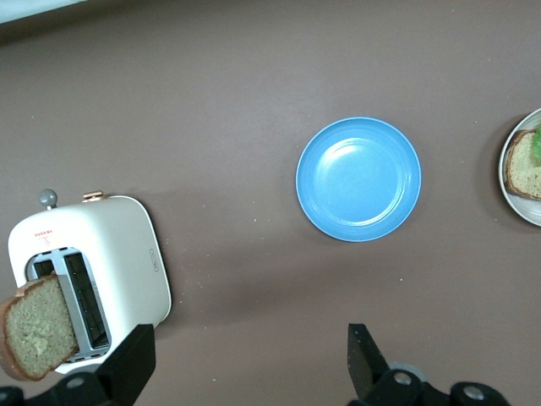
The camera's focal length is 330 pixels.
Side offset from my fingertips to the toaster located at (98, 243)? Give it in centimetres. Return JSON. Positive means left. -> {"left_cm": 21.1}
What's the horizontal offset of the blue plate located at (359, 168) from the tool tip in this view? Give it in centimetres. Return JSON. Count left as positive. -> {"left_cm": -15.0}
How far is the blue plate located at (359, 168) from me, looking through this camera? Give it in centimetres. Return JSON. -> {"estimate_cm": 53.3}
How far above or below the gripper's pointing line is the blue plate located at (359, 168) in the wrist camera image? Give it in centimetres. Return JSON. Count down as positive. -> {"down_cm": -9.1}
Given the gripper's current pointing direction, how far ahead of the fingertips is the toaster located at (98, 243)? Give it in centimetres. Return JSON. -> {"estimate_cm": 24.8}
